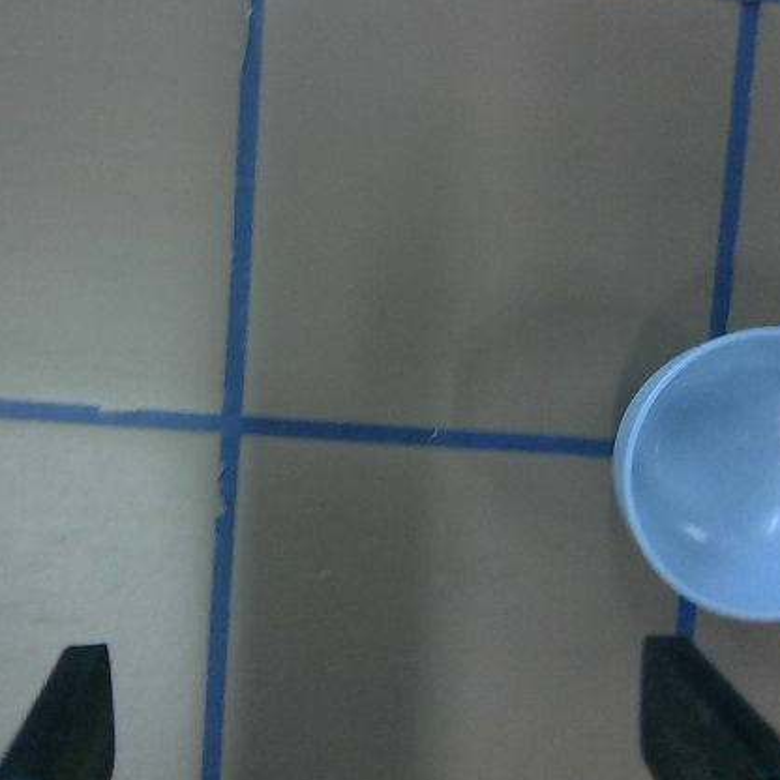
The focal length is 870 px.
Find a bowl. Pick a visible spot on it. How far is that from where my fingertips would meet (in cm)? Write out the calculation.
Where the fingertips would meet: at (370, 660), depth: about 16.0 cm
Bowl: at (758, 443), depth: about 44.0 cm
Ahead = object depth - fingertip depth = 44.0 - 16.0 = 28.0 cm
Right of the fingertips: about 21.8 cm
Down from the fingertips: about -0.9 cm
Total distance = sqrt(ahead^2 + right^2 + down^2) = sqrt(28.0^2 + 21.8^2 + (-0.9)^2) = 35.5 cm
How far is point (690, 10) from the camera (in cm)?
42.9
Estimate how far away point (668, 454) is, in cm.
44.0
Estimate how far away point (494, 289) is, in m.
0.43
